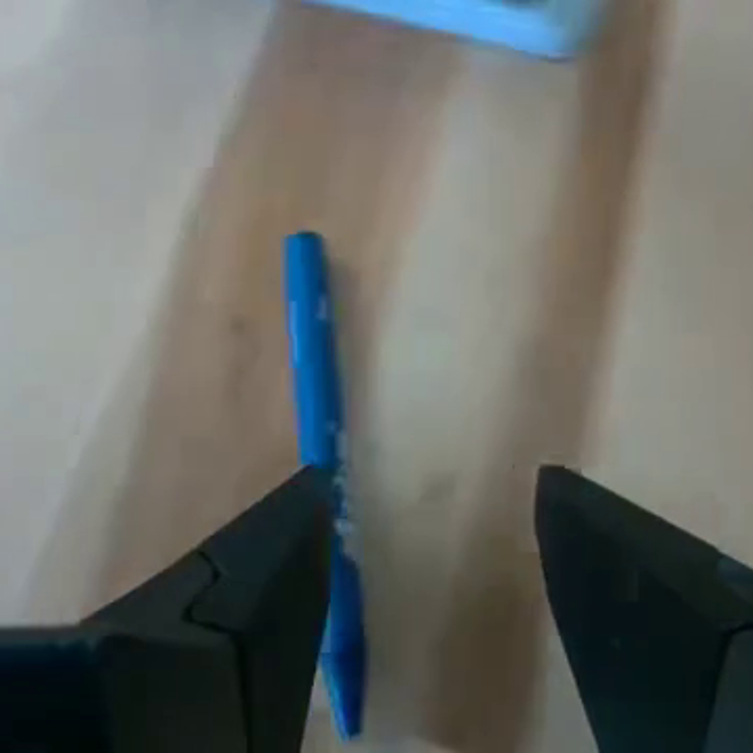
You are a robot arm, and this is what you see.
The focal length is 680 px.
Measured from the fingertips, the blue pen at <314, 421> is 1 in away.
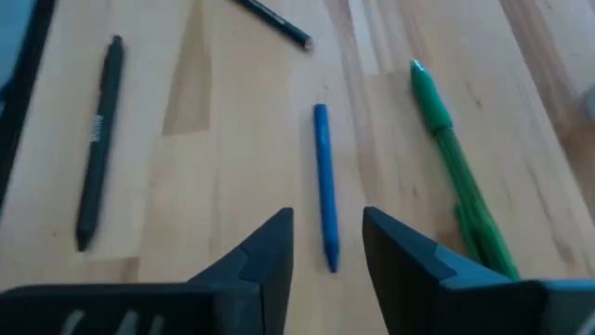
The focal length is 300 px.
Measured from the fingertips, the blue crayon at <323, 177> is 2 in away.
